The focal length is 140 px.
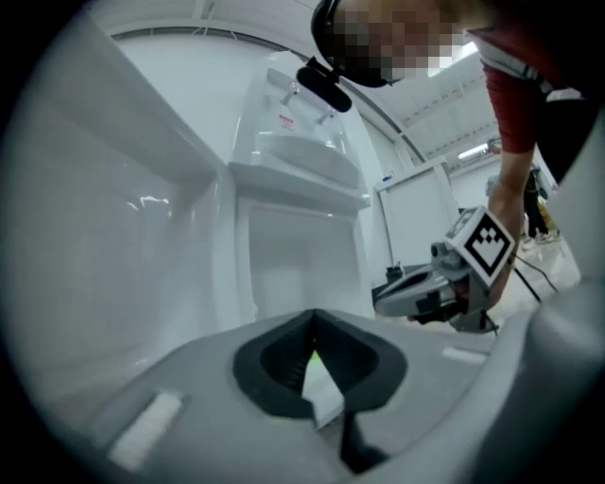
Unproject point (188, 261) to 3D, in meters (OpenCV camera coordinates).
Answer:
(-0.108, 0.019, 0.106)

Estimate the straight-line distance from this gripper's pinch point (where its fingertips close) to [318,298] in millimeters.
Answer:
304

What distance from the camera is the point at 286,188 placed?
0.737 ft

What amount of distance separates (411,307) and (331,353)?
120 millimetres

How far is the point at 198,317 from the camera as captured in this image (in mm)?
99

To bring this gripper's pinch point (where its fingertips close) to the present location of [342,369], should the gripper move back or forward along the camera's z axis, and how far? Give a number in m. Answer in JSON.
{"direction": "back", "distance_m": 0.042}

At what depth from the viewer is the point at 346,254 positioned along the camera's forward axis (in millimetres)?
331

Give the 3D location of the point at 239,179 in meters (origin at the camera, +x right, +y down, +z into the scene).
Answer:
(-0.094, -0.084, 0.175)

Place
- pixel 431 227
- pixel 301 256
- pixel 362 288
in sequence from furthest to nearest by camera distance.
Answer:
pixel 431 227 → pixel 301 256 → pixel 362 288

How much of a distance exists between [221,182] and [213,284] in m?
0.108

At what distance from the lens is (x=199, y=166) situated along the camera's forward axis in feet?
0.367

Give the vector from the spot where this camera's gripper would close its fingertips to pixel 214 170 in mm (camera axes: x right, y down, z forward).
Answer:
(-107, -127, 15)

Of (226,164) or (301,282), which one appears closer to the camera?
(226,164)

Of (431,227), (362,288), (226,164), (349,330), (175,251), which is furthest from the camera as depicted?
(431,227)

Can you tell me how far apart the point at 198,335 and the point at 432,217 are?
1.124 meters

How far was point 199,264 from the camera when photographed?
0.110 m

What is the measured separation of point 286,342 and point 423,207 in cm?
108.1

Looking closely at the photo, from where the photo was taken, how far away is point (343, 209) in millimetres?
321

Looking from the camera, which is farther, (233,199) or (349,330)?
(233,199)

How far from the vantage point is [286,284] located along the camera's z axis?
371mm

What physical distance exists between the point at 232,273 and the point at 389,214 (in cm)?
107.2

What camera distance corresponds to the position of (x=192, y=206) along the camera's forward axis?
0.372 ft

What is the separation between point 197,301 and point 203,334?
0.103 feet

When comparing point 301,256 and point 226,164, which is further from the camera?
point 301,256

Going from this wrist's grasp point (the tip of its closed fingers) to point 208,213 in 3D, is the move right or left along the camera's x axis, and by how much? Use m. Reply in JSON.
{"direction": "left", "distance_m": 0.104}

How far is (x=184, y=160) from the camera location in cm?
9.6

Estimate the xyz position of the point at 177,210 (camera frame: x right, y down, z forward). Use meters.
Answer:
(-0.124, -0.028, 0.105)
